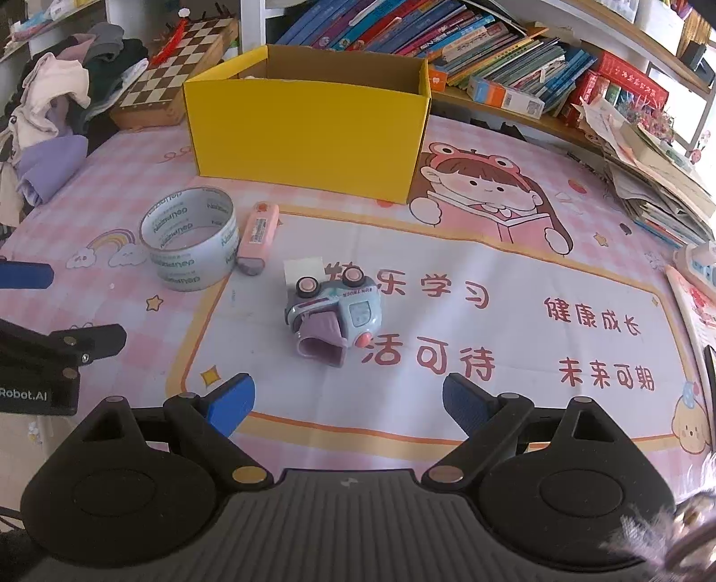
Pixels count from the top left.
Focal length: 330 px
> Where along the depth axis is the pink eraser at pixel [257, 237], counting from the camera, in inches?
About 10.3 in.
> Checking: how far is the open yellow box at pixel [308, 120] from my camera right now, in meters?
About 0.272 m from the camera.
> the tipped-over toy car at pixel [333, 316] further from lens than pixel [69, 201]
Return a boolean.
False
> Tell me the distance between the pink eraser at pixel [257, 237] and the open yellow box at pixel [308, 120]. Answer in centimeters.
About 11.8 cm.
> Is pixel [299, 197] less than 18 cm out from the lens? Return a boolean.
False
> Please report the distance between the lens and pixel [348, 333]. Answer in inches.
It's 7.8 in away.
